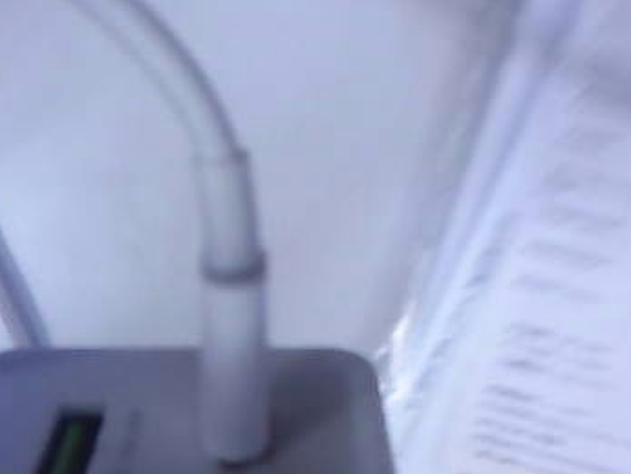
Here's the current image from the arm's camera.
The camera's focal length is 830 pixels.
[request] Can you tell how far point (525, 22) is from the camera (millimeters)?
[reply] ~219 mm.
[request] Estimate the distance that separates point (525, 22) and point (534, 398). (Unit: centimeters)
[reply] ~10.5 cm.
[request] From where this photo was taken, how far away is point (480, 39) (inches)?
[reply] ~8.8 in.
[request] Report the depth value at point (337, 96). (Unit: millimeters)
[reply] ~227 mm.
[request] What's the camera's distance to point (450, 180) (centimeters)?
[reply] ~23.2 cm.
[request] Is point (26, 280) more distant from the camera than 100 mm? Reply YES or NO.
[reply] YES.
